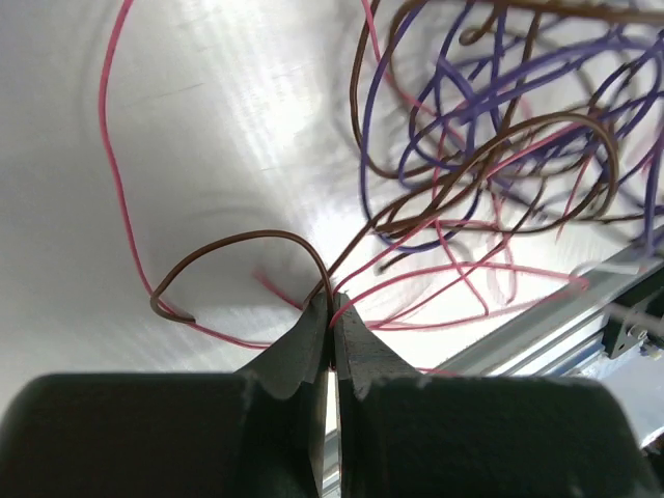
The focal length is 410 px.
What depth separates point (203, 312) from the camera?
127mm

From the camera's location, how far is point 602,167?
6.96 inches

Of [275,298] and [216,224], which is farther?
[275,298]

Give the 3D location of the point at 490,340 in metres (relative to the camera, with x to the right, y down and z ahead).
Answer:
(0.097, 0.045, 0.222)

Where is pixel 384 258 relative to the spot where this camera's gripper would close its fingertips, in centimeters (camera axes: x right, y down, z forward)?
(2.7, -1.8, 0.4)

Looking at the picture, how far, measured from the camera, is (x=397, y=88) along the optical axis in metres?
0.11

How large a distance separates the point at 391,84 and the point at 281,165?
0.129 feet

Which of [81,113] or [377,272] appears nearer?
[81,113]

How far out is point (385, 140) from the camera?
4.81 inches

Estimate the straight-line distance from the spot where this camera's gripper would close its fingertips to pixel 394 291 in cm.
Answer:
3.7

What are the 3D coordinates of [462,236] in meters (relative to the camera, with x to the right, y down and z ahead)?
(0.060, -0.010, 0.166)

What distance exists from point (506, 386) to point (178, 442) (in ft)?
0.08

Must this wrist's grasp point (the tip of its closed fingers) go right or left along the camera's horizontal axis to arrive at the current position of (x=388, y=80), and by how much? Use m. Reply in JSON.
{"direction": "right", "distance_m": 0.021}

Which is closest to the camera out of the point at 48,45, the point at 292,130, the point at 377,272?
the point at 48,45

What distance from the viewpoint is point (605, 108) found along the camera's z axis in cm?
16.0

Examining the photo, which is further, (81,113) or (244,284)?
(244,284)

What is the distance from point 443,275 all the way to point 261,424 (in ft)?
0.49

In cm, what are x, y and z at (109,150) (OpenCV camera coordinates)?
(-4.7, -2.5, 9.0)

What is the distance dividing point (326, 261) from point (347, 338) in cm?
4.6

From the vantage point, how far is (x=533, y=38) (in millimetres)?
126

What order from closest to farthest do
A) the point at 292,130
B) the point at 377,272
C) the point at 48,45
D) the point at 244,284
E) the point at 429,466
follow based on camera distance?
1. the point at 429,466
2. the point at 48,45
3. the point at 292,130
4. the point at 244,284
5. the point at 377,272

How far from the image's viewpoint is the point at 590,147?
0.541ft

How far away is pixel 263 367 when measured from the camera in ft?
0.26

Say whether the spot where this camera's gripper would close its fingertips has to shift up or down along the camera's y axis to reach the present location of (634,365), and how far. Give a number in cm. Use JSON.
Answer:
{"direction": "down", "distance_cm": 8.3}

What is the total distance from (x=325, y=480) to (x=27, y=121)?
0.10 metres

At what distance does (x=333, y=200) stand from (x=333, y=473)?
0.263ft

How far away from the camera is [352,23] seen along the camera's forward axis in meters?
0.10
